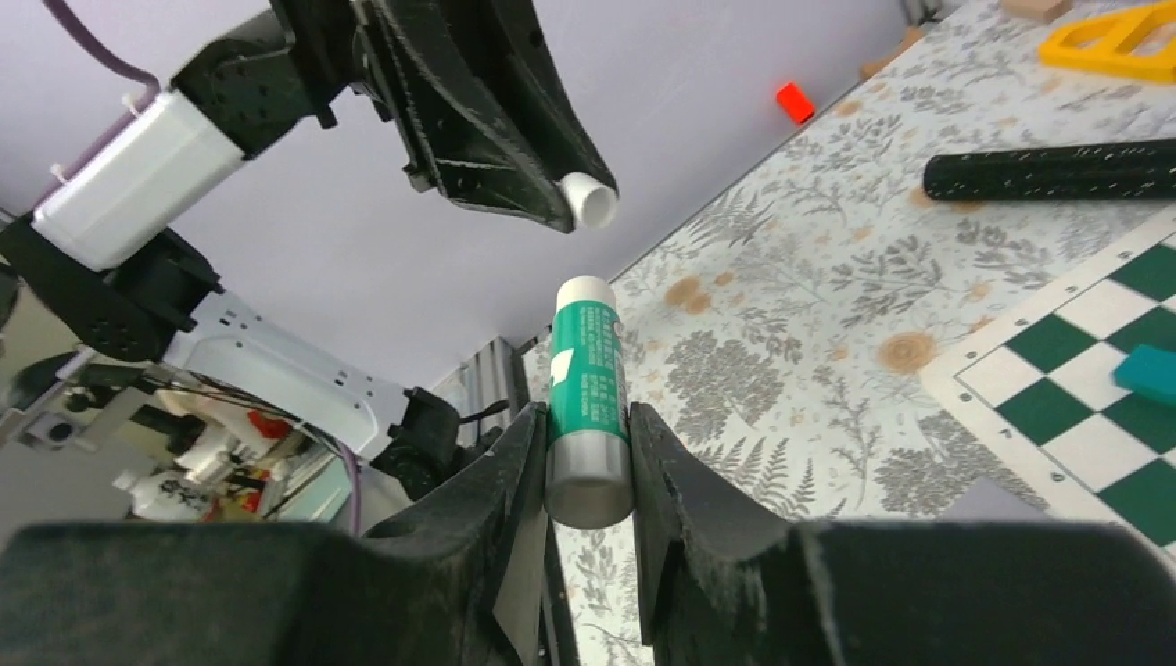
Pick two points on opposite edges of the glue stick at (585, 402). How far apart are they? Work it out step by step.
Real span ≈ 1.7 cm
Edge pixels: (551, 402), (626, 402)
Span in the image = 626 − 551 = 75 px
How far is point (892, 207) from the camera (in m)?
0.56
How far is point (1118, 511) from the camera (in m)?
0.31
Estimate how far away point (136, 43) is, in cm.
63.9
